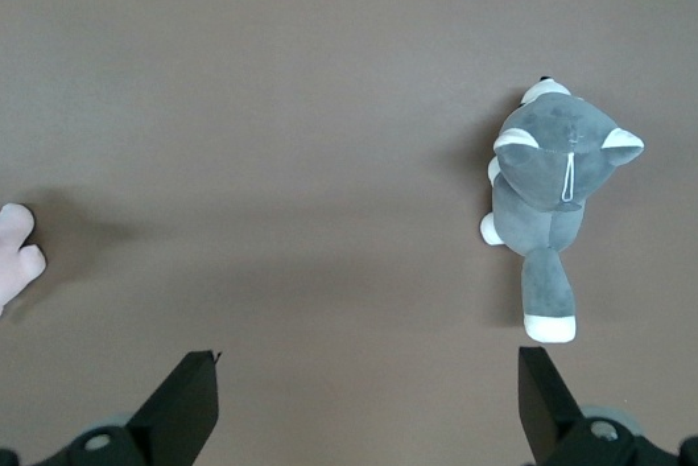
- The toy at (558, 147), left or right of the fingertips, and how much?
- right 0.16 m
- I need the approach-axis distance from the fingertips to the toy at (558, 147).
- 0.31 m
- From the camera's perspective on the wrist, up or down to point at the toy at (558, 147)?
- up
